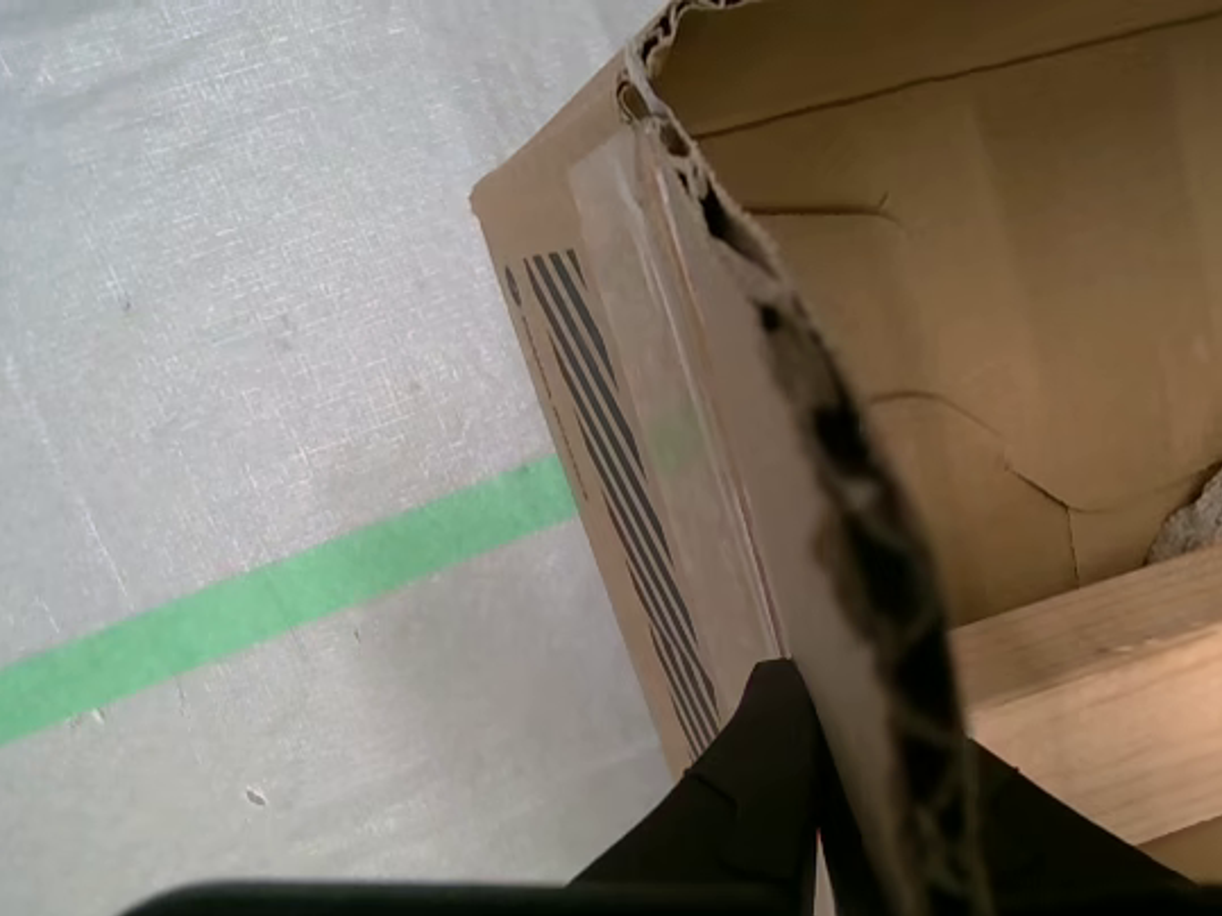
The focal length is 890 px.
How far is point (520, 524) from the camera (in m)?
0.256
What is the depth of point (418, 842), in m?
0.256
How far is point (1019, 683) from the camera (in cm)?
19.4
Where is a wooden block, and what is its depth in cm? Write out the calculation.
Position in the image: (1157, 692)
Edges: (1120, 576), (1200, 822)
Size in pixels = √((1200 − 1120)² + (822 − 576)²) = 259 px
Physical size ≈ 6.0 cm
Distance = focal length × physical size ÷ size in pixels = 890 × 6.0 ÷ 259 = 20.6 cm
